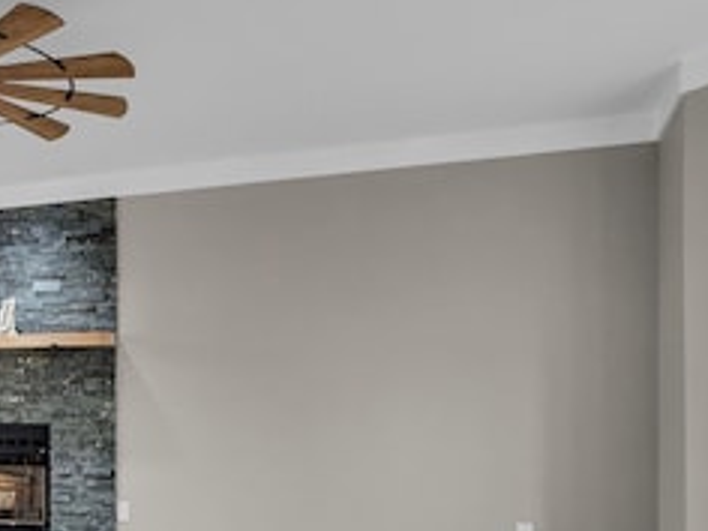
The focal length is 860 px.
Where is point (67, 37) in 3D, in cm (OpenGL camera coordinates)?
(-116, 91, -347)

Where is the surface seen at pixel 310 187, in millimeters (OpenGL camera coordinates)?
(-302, 449, -5390)

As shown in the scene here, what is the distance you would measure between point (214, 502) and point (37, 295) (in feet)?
6.16

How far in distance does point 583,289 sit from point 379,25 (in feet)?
6.78

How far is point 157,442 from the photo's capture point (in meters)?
5.33

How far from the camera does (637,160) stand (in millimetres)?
5060

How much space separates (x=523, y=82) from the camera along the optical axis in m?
4.47

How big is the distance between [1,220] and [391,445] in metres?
3.08

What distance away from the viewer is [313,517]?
5065mm

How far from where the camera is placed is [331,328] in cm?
522

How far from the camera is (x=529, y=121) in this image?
5.08 metres

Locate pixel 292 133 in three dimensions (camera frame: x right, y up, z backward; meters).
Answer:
(-0.38, 0.72, -5.04)

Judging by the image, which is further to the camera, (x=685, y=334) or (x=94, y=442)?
(x=94, y=442)

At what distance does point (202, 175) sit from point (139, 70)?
1613mm

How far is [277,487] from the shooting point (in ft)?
16.8

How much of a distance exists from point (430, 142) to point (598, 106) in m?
0.87

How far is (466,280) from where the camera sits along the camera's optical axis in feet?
16.9

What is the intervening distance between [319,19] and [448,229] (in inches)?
76.0

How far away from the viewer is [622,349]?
4.95 metres
